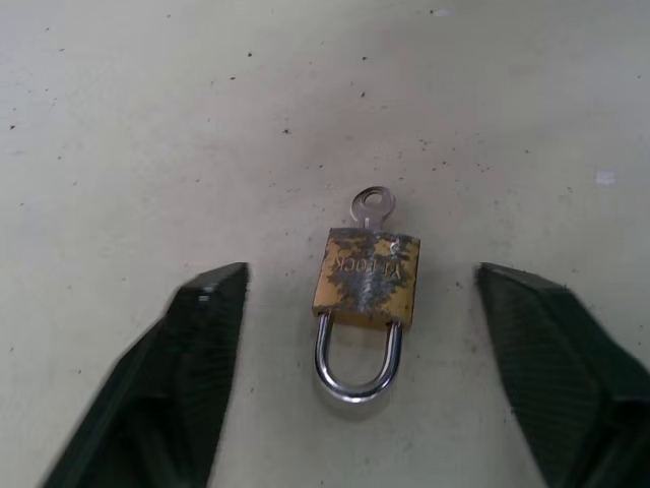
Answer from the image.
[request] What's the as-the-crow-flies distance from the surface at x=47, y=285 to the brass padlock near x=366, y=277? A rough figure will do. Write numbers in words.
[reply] Nine centimetres
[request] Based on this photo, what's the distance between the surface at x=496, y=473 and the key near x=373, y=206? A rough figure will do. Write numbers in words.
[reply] Seven centimetres
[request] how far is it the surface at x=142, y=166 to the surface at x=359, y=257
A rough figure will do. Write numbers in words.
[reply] Eight centimetres
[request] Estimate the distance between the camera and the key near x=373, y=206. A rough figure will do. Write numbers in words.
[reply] Eleven centimetres
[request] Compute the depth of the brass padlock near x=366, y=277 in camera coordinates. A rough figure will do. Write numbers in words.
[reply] Nine centimetres
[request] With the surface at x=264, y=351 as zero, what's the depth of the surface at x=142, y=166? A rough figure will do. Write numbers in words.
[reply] Three centimetres
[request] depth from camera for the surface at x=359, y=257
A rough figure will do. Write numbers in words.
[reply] Nine centimetres
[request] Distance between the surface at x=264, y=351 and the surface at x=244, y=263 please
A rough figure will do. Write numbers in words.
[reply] Two centimetres
